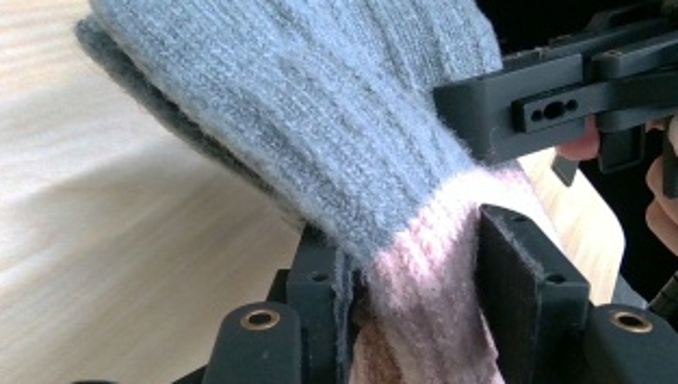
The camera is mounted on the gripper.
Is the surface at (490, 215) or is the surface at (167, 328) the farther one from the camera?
The surface at (167, 328).
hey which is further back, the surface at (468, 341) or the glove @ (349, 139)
The glove @ (349, 139).
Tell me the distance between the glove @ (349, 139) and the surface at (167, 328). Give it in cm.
9.8 centimeters.
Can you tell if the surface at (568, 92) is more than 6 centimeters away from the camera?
Yes.
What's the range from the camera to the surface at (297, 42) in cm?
11.2 centimeters.
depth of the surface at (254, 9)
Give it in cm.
11.0 centimeters.
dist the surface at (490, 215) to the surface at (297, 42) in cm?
6.0 centimeters.
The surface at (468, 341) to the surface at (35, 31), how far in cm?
19.1 centimeters.
